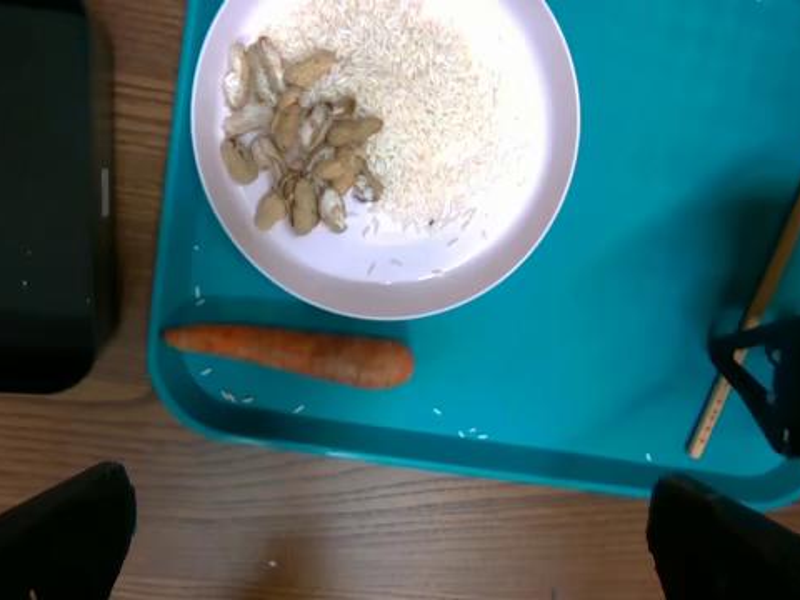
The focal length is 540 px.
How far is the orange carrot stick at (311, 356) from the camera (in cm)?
27.3
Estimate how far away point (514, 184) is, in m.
0.286
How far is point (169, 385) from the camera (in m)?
0.281
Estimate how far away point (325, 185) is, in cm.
26.5
